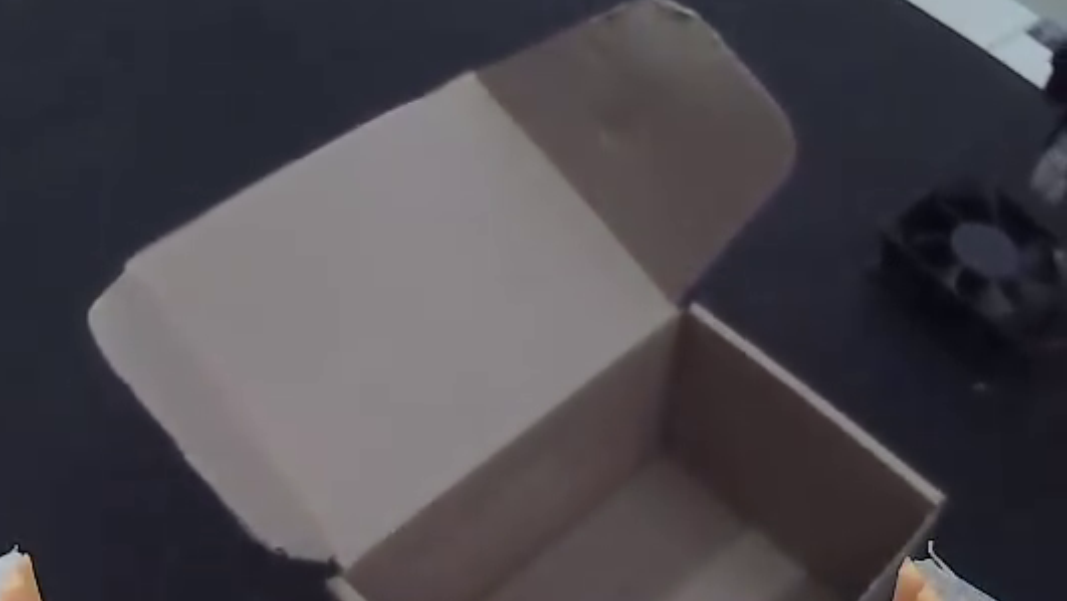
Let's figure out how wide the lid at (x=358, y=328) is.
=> approx. 12.4 cm
